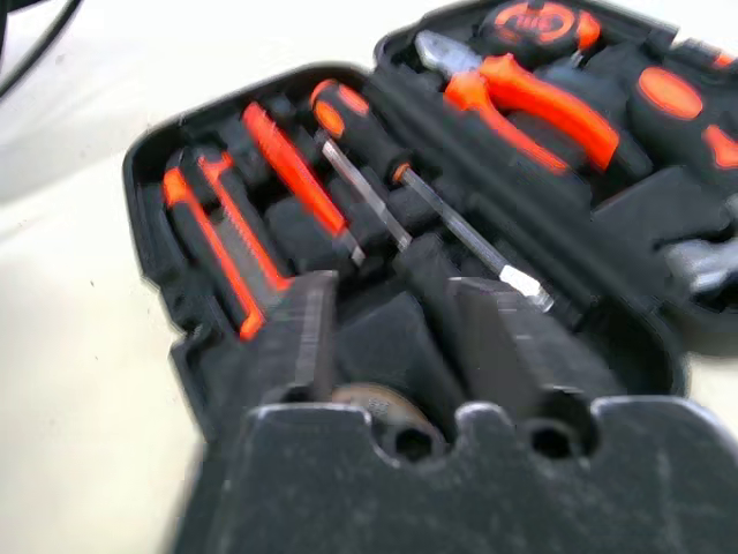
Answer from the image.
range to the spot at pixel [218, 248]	18.9 cm.
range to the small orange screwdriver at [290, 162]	21.0 cm.
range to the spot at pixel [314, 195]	20.0 cm.
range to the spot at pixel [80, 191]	25.0 cm.
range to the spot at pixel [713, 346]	14.8 cm.
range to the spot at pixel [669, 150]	18.8 cm.
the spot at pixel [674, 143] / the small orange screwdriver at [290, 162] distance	16.4 cm.
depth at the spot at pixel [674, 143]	18.6 cm.
